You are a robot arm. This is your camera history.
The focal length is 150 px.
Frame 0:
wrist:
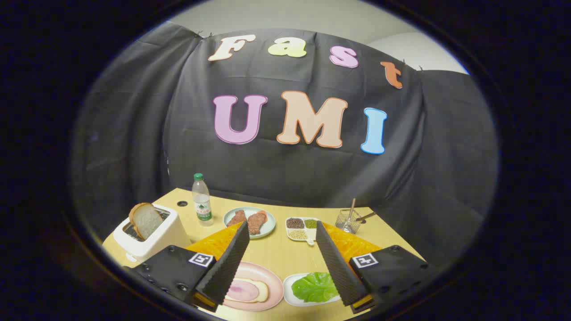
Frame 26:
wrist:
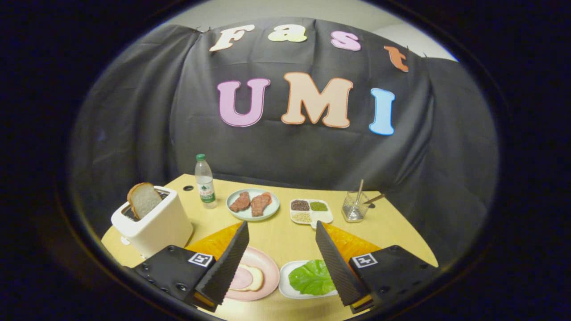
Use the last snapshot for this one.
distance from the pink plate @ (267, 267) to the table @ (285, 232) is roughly 6.8 inches
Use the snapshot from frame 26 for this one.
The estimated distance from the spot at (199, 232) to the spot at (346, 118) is 34.4 inches.
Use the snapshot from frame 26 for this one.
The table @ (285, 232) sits 16.7 inches from the camera.
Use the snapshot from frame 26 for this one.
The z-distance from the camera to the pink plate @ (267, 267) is 10.2 inches.
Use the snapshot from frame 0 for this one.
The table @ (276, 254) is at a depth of 15.2 inches.
